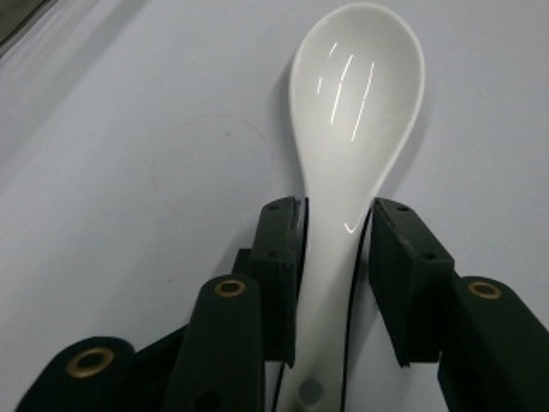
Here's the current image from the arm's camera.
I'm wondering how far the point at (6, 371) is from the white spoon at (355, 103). 12.4 centimetres
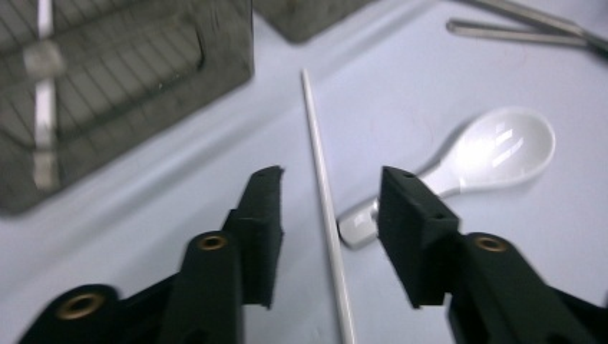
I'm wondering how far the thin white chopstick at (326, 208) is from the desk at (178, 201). 7.9 centimetres
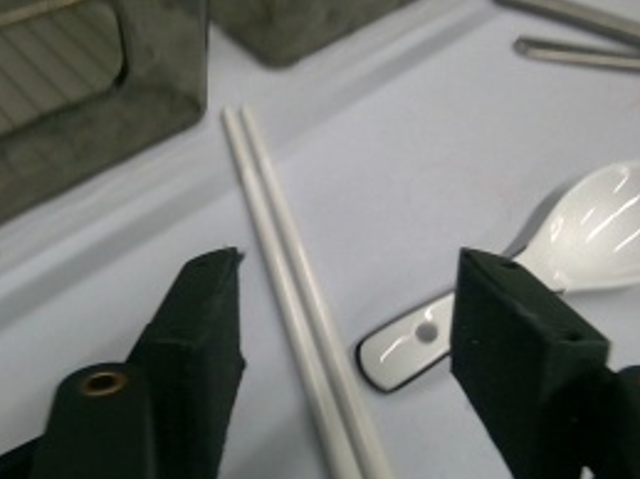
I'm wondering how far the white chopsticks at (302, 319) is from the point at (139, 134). 8.4 centimetres
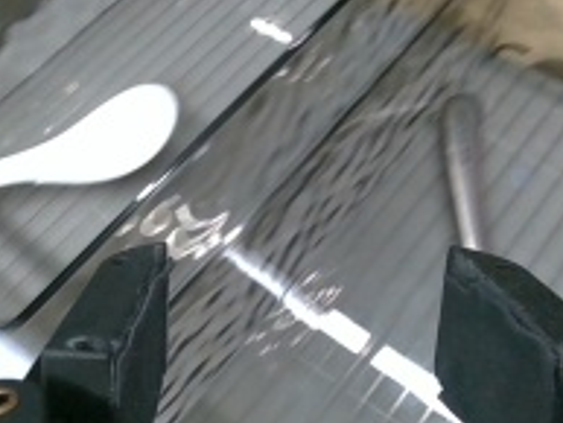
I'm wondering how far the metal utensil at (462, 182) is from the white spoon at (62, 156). 17.4 centimetres
